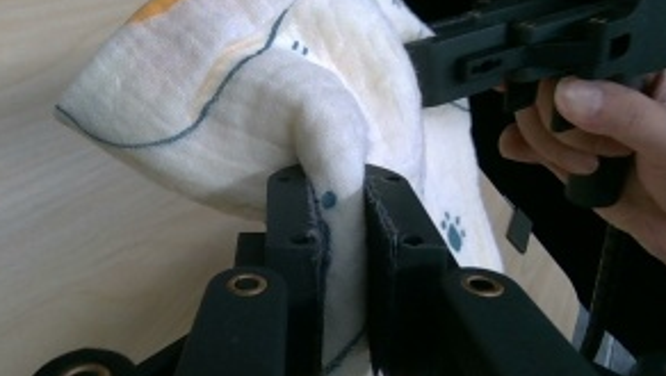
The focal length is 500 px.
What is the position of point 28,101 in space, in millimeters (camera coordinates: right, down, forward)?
(-144, -41, 221)

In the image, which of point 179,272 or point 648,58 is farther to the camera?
point 179,272

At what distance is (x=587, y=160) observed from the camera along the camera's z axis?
24.1 centimetres

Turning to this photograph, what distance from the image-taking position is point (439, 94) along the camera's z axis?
0.178 metres

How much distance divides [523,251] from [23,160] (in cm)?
37.0

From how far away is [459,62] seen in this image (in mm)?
177

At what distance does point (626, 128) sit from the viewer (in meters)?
0.199

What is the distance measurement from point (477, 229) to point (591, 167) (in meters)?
0.090

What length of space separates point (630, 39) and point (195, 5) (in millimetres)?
151

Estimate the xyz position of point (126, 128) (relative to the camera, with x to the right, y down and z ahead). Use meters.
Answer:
(-0.040, -0.012, 0.093)

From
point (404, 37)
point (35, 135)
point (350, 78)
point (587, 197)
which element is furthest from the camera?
point (587, 197)

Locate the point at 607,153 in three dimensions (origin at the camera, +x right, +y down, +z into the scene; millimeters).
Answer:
(125, -16, 238)

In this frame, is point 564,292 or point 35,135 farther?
point 564,292

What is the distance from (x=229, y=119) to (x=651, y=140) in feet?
0.592

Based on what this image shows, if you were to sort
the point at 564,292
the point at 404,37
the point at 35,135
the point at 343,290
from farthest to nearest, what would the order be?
1. the point at 564,292
2. the point at 35,135
3. the point at 404,37
4. the point at 343,290

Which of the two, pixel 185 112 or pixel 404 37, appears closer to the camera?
pixel 185 112

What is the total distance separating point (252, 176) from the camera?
9.6 cm

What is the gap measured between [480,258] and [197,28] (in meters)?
0.136

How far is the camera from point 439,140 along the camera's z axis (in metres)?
0.182

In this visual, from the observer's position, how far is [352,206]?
0.087 meters

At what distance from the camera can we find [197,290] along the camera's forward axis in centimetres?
23.2

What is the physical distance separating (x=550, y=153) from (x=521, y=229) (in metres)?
0.208

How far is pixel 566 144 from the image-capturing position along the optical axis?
23.6 cm
